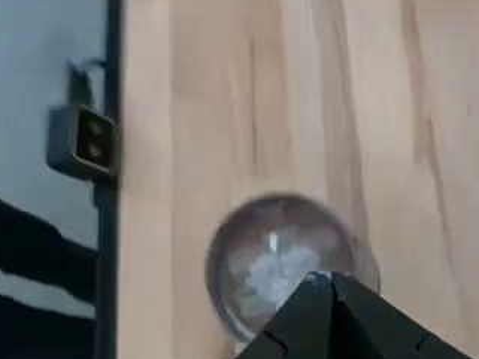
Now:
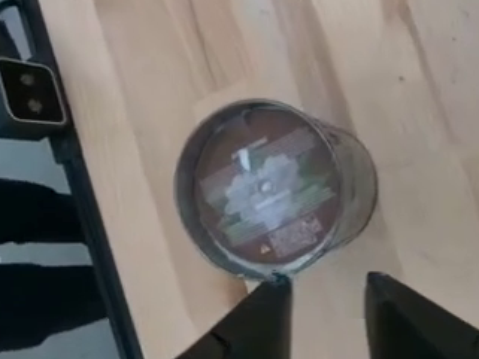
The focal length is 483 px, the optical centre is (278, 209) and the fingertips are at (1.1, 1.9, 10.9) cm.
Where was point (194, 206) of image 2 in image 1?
[218, 272]
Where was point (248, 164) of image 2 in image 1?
[275, 248]
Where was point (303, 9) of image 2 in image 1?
[348, 135]
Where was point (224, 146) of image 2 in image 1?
[258, 227]
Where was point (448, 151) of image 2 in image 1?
[447, 281]
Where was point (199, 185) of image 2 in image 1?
[227, 255]
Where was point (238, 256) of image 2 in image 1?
[244, 326]
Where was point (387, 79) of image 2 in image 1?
[405, 207]
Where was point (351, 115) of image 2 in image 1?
[369, 229]
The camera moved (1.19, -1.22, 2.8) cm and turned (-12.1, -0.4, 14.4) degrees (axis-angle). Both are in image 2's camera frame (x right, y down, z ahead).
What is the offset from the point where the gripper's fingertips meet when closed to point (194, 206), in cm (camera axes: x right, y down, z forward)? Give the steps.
In image 1: (218, 272)
Lens distortion: small
Corrected for the turn = (218, 272) rotated by (12.1, 0.4, -14.4) degrees = (227, 183)
Shift in x = 227 − 194 = 33 px
Pixels from centre = 227 − 278 = -51 px
Depth = (focal length × move right − pixels from centre × move ahead) / shift = (483 × 1.19 − (-51) × 2.8) / 33 = (574.77 − (-142.8)) / 33 = 717.57 / 33 = 21.7 cm
Right of the camera = (x − centre x) × depth / focal length = (194 − 278) × 21.7 / 483 = -3.8 cm
Down from the camera = (y − centre y) × depth / focal length = (206 − 209) × 21.7 / 483 = -0.1 cm
From the fingertips = (right, down, depth) − fingertips = (-3.8, -0.1, 21.7) − (1.1, 1.9, 10.9) = (-4.9, -2.0, 10.8) cm
Between the fingers? no
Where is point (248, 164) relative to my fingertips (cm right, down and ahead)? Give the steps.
In image 1: (275, 248)
Lens distortion: small
Corrected for the turn = (275, 248) rotated by (12.1, 0.4, -14.4) degrees = (275, 146)
Shift in x = 275 − 248 = 27 px
Pixels from centre = 275 − 278 = -3 px
Depth = (focal length × move right − pixels from centre × move ahead) / shift = (483 × 1.19 − (-3) × 2.8) / 27 = (574.77 − (-8.4)) / 27 = 583.17 / 27 = 21.6 cm
Right of the camera = (x − centre x) × depth / focal length = (248 − 278) × 21.6 / 483 = -1.3 cm
Down from the camera = (y − centre y) × depth / focal length = (164 − 209) × 21.6 / 483 = -2.0 cm
From the fingertips = (right, down, depth) − fingertips = (-1.3, -2.0, 21.6) − (1.1, 1.9, 10.9) = (-2.4, -3.9, 10.7) cm
Between the fingers? no
